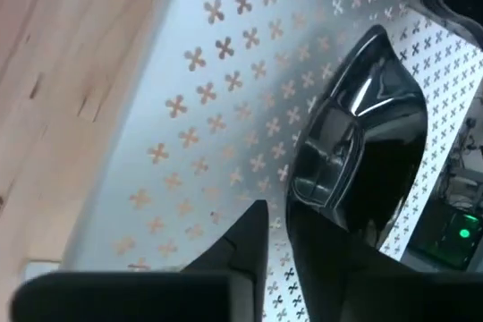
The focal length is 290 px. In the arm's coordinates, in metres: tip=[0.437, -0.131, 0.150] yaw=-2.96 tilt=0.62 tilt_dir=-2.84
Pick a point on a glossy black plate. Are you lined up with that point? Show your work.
Glossy black plate: at (364, 142)
Spot straight below the gripper: (255, 197)
Offset right in the picture ≈ 0.046 m
Offset up in the picture ≈ 0.021 m
Picture right, in the arm's axes = (cos(yaw), sin(yaw)) = (cos(-2.96), sin(-2.96)) = (-0.984, -0.181)
Picture up, in the arm's axes = (-sin(yaw), cos(yaw)) = (0.181, -0.984)
Move = offset right × picture right + offset up × picture up = 0.046 × (-0.984, -0.181) + 0.021 × (0.181, -0.984) = (-0.041, -0.029) m
New position = tip + move = (0.437, -0.131) + (-0.041, -0.029) = (0.396, -0.160) m
Distance to move = √((-0.041)² + (-0.029)²) = 0.050 m
Lined up (within 0.02 m)? 0.050 ≥ 0.02, so no
